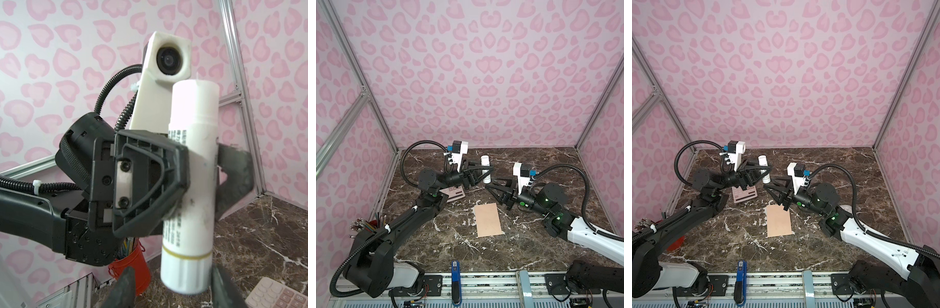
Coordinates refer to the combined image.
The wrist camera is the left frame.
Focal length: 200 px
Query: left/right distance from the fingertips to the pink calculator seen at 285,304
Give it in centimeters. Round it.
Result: 23 centimeters to the right
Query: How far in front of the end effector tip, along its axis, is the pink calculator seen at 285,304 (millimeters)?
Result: approximately 154 millimeters
